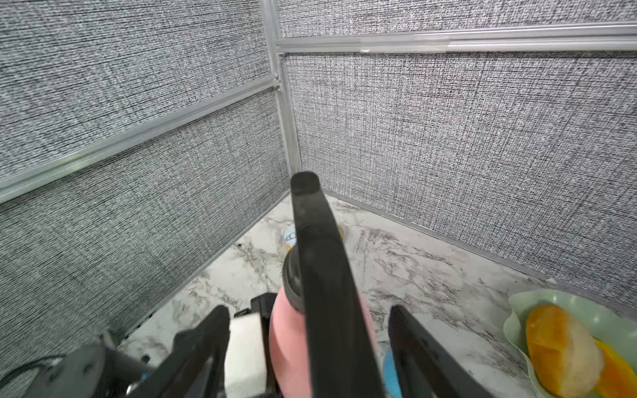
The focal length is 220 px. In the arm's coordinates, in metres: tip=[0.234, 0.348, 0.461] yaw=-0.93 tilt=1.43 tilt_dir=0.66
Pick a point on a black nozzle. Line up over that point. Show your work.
Black nozzle: at (317, 258)
Where the gripper would land: (312, 320)
Gap right in the picture ≈ 0.007 m
Gap up in the picture ≈ 0.000 m
Picture right, in the arm's axes = (cos(yaw), sin(yaw)) = (cos(-0.93), sin(-0.93)) = (0.598, -0.802)
Picture up, in the arm's axes = (-sin(yaw), cos(yaw)) = (0.802, 0.598)
Move = gap right × picture right + gap up × picture up = 0.007 × (0.598, -0.802) + 0.000 × (0.802, 0.598) = (0.004, -0.006) m
New position = tip + move = (0.234, 0.348) + (0.004, -0.006) = (0.238, 0.342) m
Length of the move = √(0.004² + (-0.006)²) = 0.007 m
Lined up before the move (within 0.02 m)? 0.007 < 0.02, so yes
